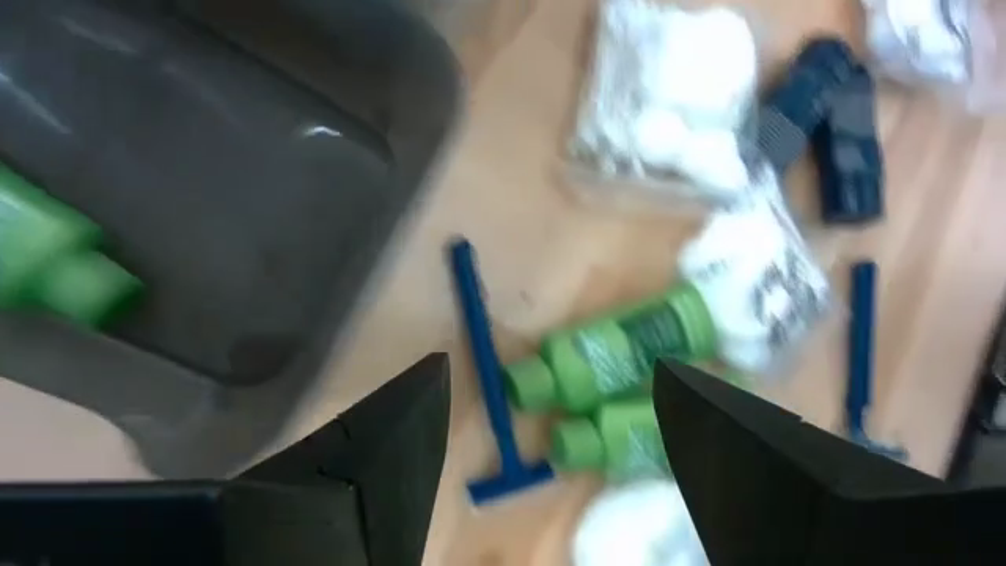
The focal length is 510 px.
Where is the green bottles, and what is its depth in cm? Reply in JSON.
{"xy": [621, 354], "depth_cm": 22.0}
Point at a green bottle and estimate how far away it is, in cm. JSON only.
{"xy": [47, 260], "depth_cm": 15.8}
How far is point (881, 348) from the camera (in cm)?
30.3
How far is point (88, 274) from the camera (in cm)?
16.5
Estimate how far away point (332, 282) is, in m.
0.21
